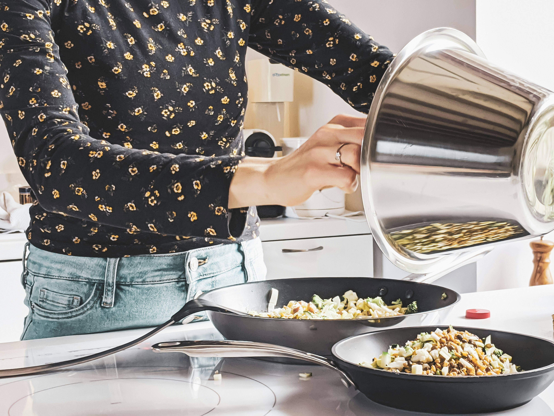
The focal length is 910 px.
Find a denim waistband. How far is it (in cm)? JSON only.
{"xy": [144, 264], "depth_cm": 122.3}
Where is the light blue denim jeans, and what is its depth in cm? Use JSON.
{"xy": [127, 286], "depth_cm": 122.2}
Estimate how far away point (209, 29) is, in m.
1.268
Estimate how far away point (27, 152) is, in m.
1.005
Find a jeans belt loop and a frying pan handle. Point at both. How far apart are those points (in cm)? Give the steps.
Jeans belt loop: at (109, 282), depth ≈ 121.8 cm
Frying pan handle: at (246, 351), depth ≈ 89.2 cm
Difference in the image plane ≈ 19.8 cm
Depth difference = 121.8 - 89.2 = 32.6 cm
Total distance = √(difference in the image plane² + depth difference²) = √(19.8² + 32.6²) = 38.1 cm
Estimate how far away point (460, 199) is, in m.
0.835
